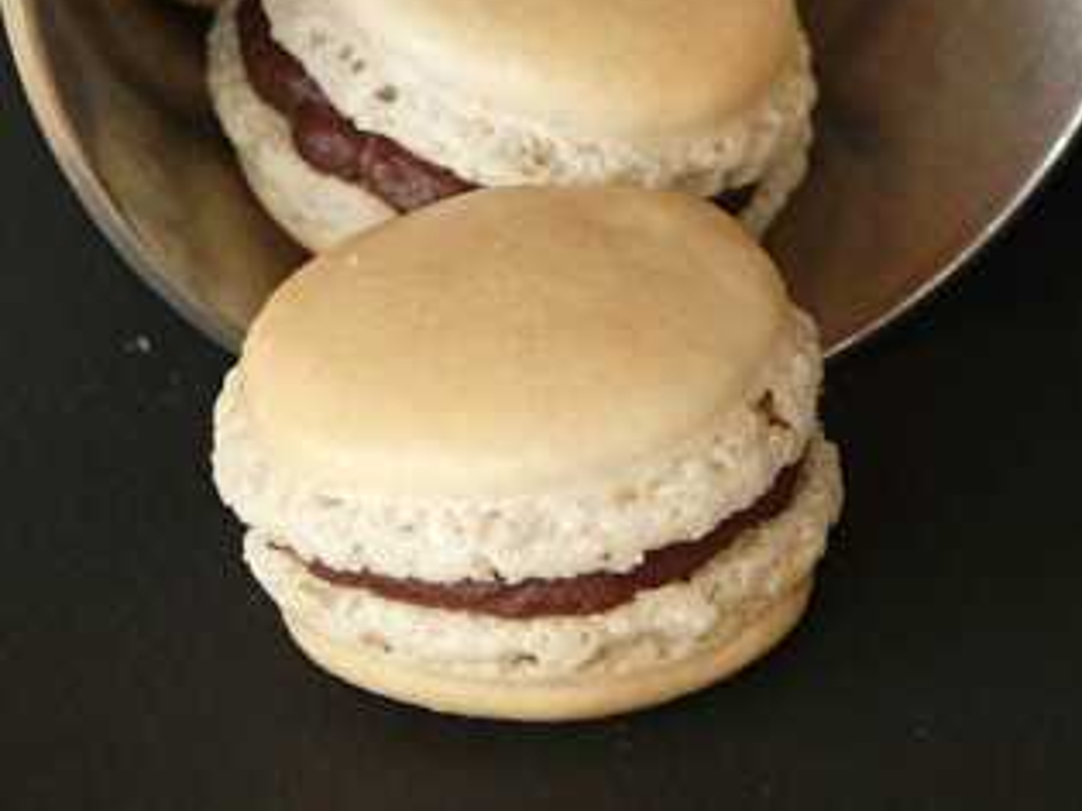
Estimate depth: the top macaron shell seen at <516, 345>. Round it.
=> Roughly 14 inches.
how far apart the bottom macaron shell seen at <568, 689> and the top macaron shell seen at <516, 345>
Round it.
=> roughly 1 inch
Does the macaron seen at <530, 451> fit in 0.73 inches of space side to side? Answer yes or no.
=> no
